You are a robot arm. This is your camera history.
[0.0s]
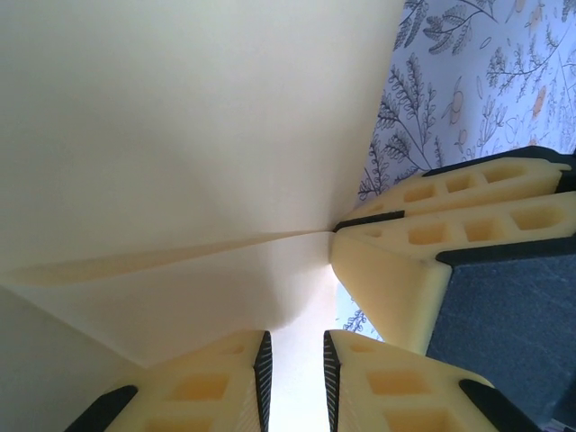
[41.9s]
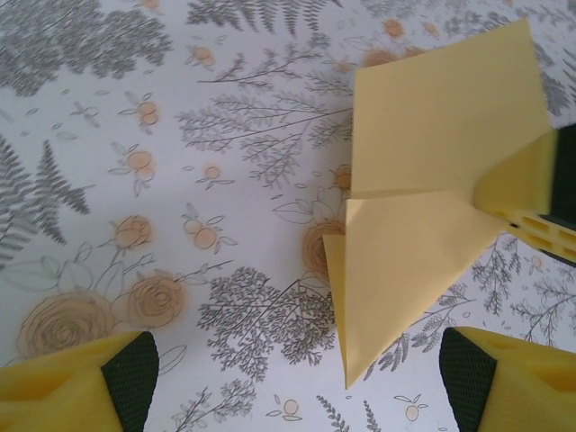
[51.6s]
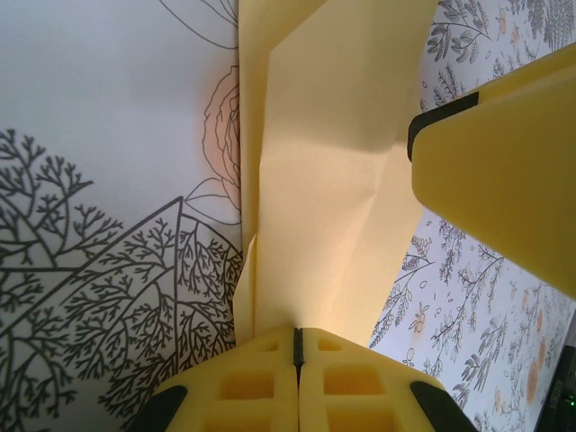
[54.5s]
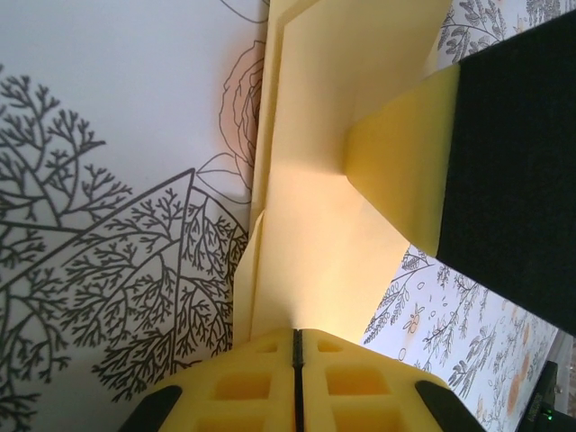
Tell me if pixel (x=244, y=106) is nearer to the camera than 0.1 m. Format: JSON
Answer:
{"answer": true}
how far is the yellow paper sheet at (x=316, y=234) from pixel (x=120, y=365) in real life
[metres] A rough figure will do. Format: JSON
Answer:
{"answer_m": 0.06}
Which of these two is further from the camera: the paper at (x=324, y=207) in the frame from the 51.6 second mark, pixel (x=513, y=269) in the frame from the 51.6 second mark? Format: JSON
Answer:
{"answer": "pixel (x=513, y=269) in the frame from the 51.6 second mark"}
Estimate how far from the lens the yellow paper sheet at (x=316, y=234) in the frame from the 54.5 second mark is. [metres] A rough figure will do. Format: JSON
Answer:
{"answer_m": 0.10}
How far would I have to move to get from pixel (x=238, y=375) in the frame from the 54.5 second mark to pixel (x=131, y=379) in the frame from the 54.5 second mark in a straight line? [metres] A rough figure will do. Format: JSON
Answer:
{"answer_m": 0.02}
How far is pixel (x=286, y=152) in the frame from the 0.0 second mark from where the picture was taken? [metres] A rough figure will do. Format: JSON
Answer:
{"answer_m": 0.09}
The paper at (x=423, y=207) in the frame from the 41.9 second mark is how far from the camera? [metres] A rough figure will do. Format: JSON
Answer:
{"answer_m": 0.17}
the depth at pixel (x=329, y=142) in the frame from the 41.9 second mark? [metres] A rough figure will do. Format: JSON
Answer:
{"answer_m": 0.25}
